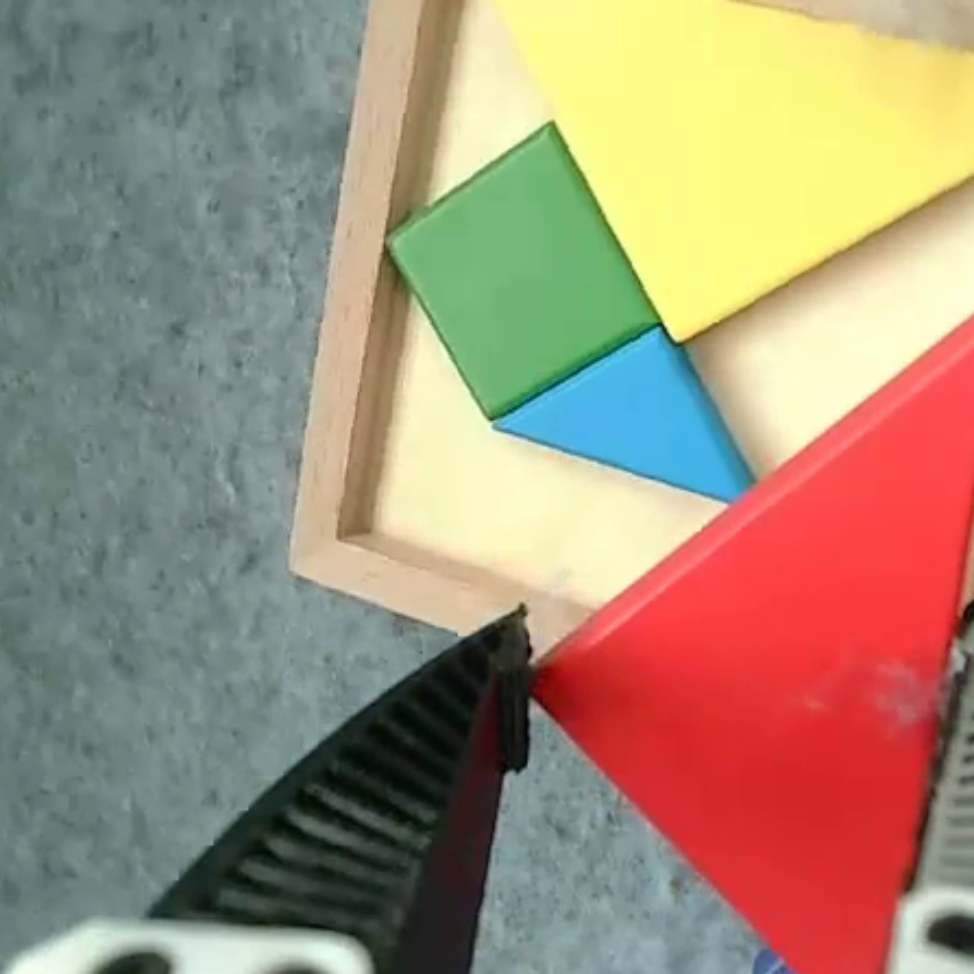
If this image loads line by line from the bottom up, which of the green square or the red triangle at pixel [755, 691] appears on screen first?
the red triangle

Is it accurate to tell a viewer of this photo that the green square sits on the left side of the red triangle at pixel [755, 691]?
yes

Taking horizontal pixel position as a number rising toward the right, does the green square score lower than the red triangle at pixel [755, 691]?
yes

